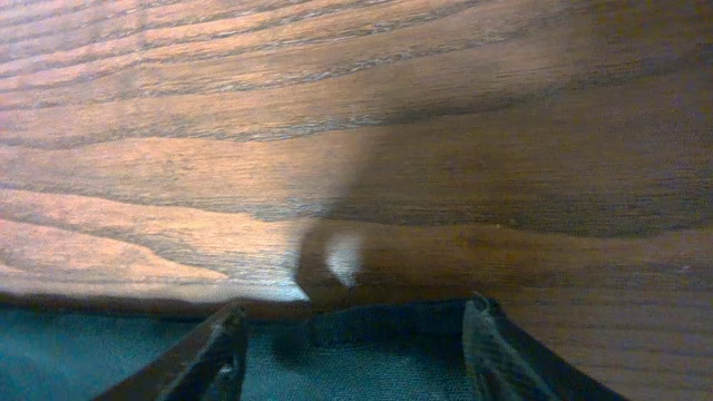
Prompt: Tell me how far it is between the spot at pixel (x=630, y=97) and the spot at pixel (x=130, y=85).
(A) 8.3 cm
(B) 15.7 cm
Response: (B)

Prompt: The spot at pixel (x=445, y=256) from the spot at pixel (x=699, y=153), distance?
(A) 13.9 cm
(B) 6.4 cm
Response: (B)

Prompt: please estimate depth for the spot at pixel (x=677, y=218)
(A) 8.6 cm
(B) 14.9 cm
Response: (A)

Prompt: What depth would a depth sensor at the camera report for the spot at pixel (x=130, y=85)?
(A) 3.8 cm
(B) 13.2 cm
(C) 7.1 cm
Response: (B)

